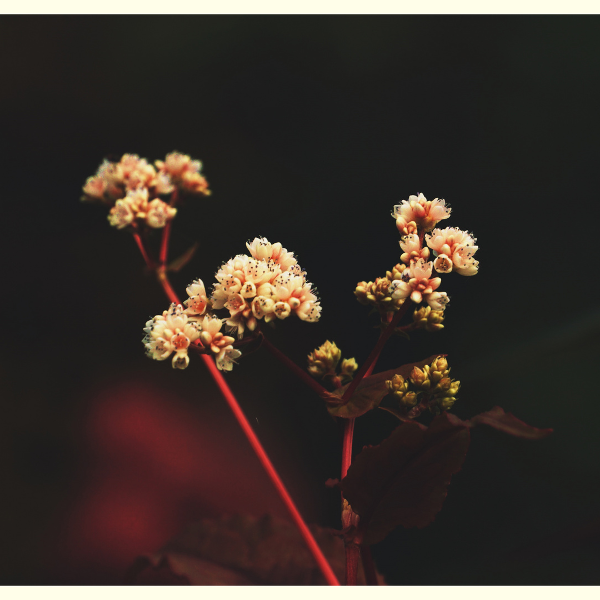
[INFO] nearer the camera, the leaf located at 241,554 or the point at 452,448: The point at 452,448
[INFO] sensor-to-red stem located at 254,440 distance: 10.6 centimetres
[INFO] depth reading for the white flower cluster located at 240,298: 8.8 centimetres
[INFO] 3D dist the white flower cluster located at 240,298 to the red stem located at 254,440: 2.8 centimetres
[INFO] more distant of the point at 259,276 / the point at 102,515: The point at 102,515
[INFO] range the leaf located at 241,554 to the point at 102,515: 7.1 centimetres
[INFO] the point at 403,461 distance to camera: 8.7 centimetres
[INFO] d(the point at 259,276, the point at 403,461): 3.0 centimetres
